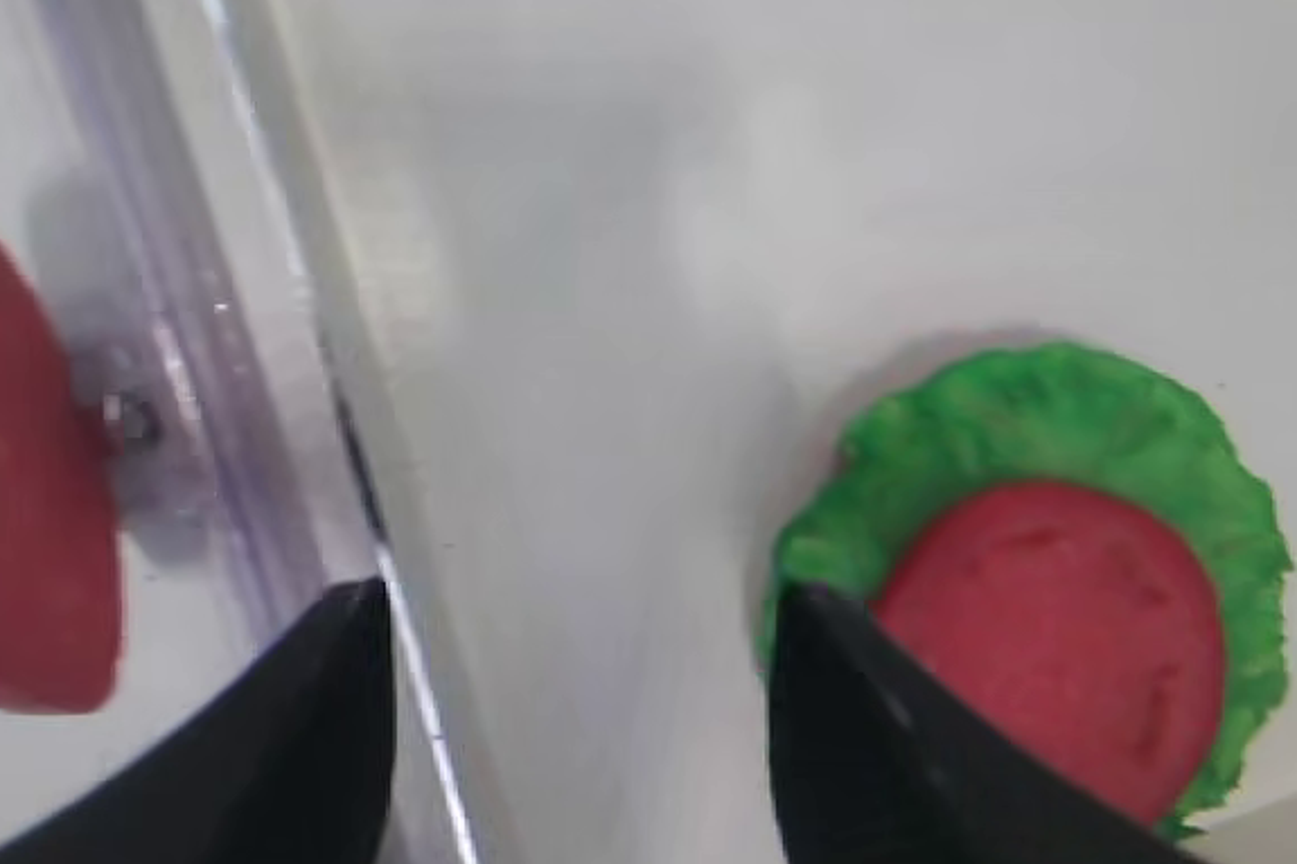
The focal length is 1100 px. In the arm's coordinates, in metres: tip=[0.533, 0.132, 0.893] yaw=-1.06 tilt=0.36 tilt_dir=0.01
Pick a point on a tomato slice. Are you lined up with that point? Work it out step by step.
Tomato slice: at (1050, 601)
Spot straight below the gripper: (484, 472)
Gap right in the picture ≈ 0.106 m
Gap up in the picture ≈ -0.023 m
Picture right, in the arm's axes = (cos(yaw), sin(yaw)) = (cos(-1.06), sin(-1.06)) = (0.489, -0.872)
Picture up, in the arm's axes = (-sin(yaw), cos(yaw)) = (0.872, 0.489)
Move = gap right × picture right + gap up × picture up = 0.106 × (0.489, -0.872) + (-0.023) × (0.872, 0.489) = (0.032, -0.104) m
New position = tip + move = (0.533, 0.132) + (0.032, -0.104) = (0.565, 0.028) m
Length of the move = √(0.032² + (-0.104)²) = 0.109 m
Lined up (within 0.02 m)? 0.109 ≥ 0.02, so no
